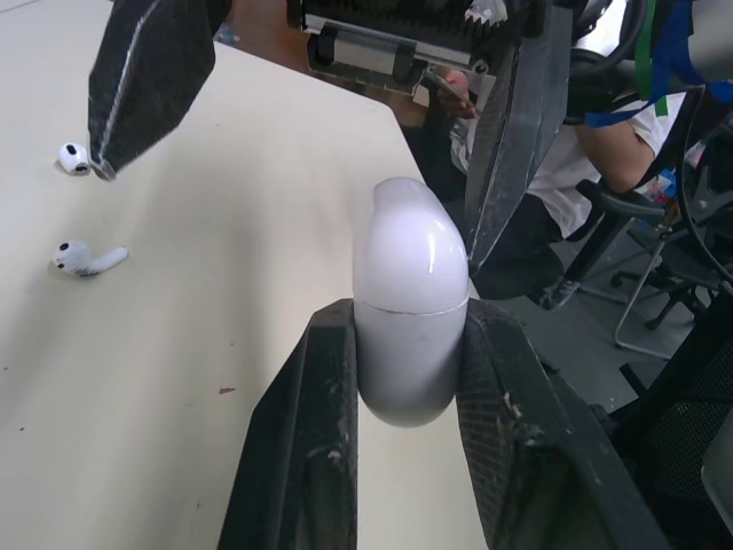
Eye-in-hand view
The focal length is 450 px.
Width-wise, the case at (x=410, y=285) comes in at 1.9 centimeters.
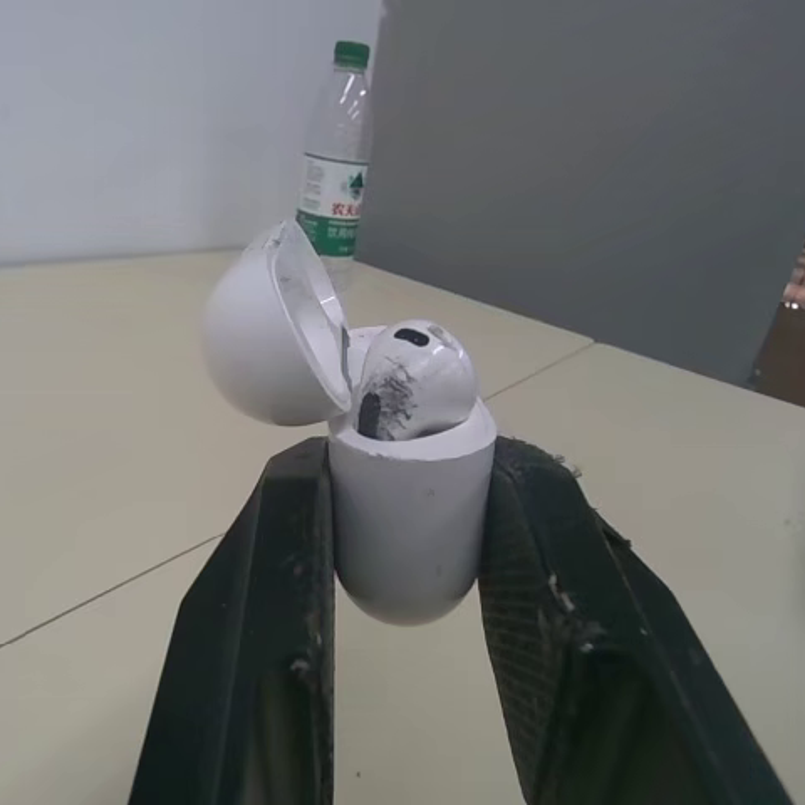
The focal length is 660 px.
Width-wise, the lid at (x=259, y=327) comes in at 1.8 centimeters.
